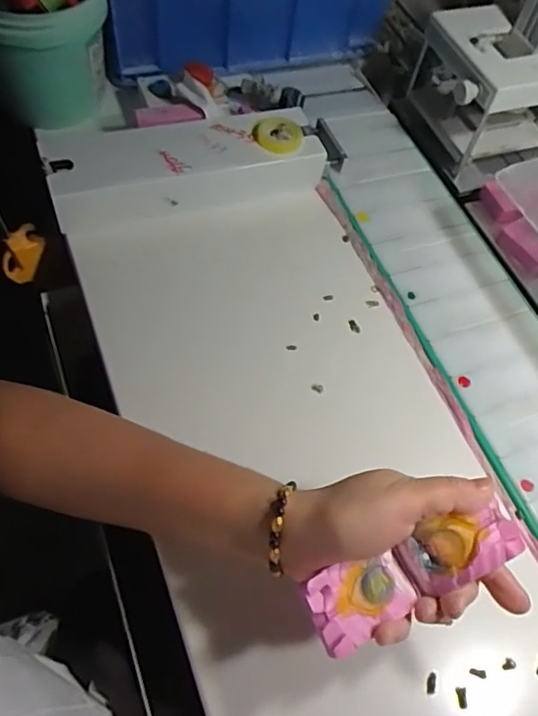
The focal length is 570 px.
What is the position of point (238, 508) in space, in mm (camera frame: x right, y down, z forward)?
(-17, 86, 320)

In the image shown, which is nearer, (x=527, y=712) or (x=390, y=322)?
(x=527, y=712)

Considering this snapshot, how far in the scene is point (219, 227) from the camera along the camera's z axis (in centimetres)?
54.0

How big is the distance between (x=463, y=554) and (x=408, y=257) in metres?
0.305

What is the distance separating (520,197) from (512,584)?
12.39 inches

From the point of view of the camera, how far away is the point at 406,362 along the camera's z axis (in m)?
0.487

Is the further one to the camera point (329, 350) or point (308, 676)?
point (329, 350)

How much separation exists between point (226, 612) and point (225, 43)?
56.2 cm

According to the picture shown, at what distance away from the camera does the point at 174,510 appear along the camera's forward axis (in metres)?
0.332

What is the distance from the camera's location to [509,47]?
1.930 feet

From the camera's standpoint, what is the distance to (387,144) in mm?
613

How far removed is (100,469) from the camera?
0.333 metres

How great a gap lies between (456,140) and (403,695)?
52.3cm

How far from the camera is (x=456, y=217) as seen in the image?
1.898 feet

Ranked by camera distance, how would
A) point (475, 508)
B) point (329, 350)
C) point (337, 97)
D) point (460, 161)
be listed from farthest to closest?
point (337, 97) → point (460, 161) → point (329, 350) → point (475, 508)

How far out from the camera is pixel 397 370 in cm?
48.1

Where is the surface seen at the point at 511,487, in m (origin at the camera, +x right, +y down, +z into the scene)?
(0.189, 0.101, 0.435)

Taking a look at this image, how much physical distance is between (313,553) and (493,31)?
0.557m

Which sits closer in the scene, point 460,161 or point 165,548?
point 165,548

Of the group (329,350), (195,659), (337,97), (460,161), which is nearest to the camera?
(195,659)

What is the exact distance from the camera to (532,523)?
0.423m

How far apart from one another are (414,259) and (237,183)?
0.181m

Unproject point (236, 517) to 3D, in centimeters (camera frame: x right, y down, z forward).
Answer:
(-1.8, 9.1, 32.0)
